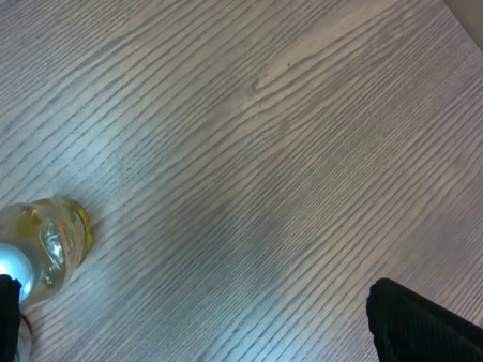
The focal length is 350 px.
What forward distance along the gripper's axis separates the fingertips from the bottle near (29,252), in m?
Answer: 0.063 m ahead.
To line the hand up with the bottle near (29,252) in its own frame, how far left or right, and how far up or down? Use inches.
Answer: The in-plane displacement from the gripper axis to the bottle near (29,252) amounts to 3.3 in left and 1.4 in down.
